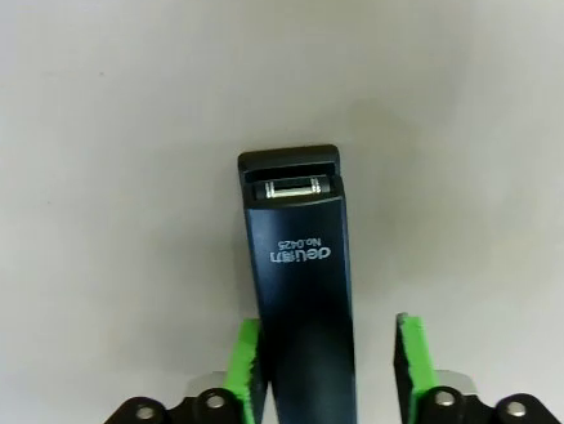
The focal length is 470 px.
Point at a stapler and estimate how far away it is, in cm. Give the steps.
Position in the image: (305, 316)
Edges: (259, 316), (350, 306)
Size in the image = sqrt((350 - 259)**2 + (316 - 306)**2) = 92 px
Actual size ~ 2.7 cm
Distance from the camera = focal length * actual size / size in the image = 470 * 2.7 / 92 = 13.8 cm
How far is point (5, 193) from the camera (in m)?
0.143
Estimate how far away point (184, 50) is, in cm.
13.0
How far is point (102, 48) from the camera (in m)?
0.125
